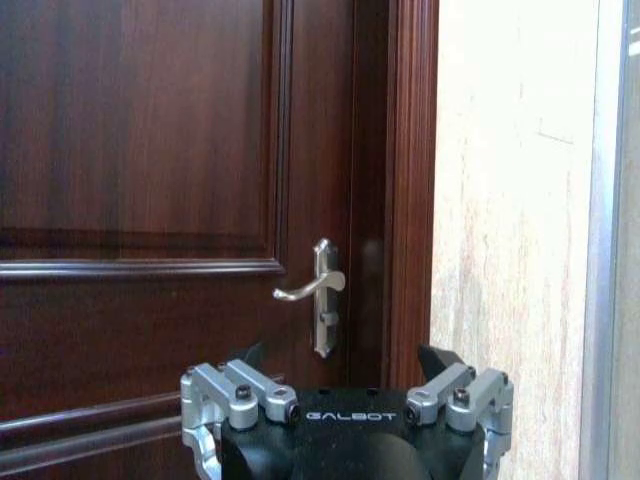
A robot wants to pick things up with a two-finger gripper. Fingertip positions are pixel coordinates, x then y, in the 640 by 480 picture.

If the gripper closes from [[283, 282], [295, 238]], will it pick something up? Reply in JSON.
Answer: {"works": false, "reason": "finger_hits_object"}

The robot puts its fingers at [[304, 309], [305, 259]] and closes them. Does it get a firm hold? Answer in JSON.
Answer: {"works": true}

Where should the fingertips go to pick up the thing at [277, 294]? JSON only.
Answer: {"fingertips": [[302, 270], [304, 300]]}

